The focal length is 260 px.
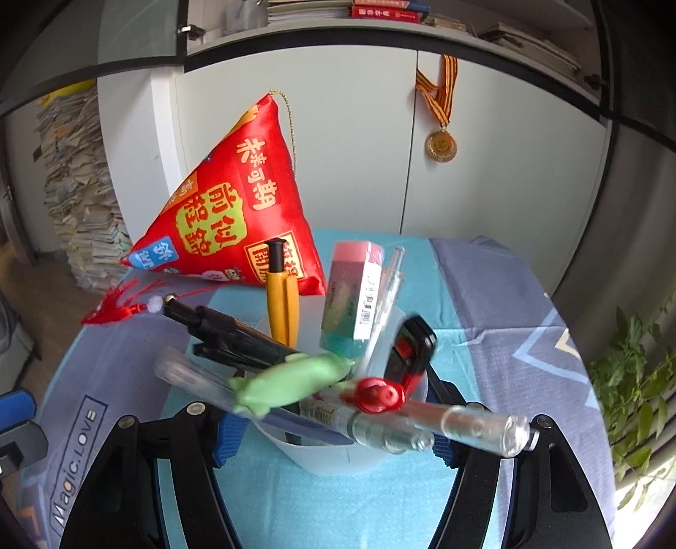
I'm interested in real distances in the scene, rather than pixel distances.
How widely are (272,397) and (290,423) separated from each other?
18mm

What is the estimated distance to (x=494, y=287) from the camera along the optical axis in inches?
10.55

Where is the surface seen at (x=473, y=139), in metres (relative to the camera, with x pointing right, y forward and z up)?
(0.273, 0.406, 0.296)

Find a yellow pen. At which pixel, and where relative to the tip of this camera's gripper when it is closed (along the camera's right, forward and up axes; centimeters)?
(282, 305), offset (-2.3, -2.4, 2.9)

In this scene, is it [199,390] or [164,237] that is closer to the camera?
[199,390]

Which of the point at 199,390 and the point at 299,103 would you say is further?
the point at 299,103

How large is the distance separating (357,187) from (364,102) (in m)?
0.182

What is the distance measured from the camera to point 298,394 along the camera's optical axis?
7.6 centimetres

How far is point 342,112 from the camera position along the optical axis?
0.414 metres

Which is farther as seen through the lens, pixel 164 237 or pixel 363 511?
pixel 164 237

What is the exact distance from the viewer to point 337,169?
0.495m

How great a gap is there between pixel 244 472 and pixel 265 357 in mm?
115

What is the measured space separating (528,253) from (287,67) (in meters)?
0.707

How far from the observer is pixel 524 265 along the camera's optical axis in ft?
1.008

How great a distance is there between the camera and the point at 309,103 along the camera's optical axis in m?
0.407

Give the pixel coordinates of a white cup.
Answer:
(333,457)

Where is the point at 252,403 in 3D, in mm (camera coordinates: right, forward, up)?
(-25, 70, -34)

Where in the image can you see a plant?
(634, 380)

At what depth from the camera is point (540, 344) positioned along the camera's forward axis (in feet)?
0.661

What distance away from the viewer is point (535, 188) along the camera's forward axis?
435 mm
